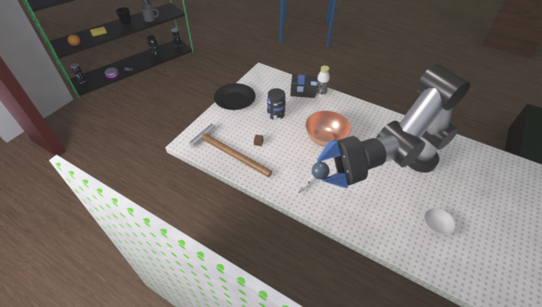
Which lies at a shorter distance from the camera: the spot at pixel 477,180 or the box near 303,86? The spot at pixel 477,180.
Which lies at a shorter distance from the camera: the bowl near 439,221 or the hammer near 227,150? The bowl.
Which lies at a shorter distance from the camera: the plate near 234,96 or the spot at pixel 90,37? The plate near 234,96.
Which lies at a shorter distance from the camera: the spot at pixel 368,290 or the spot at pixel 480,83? The spot at pixel 368,290.
